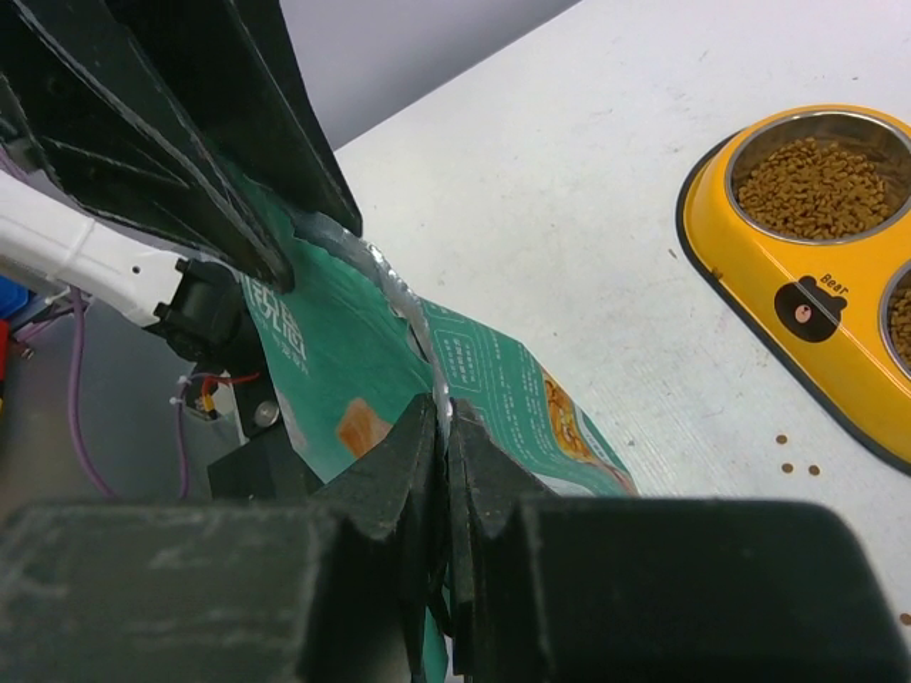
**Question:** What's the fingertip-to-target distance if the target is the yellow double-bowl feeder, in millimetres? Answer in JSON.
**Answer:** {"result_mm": 387}

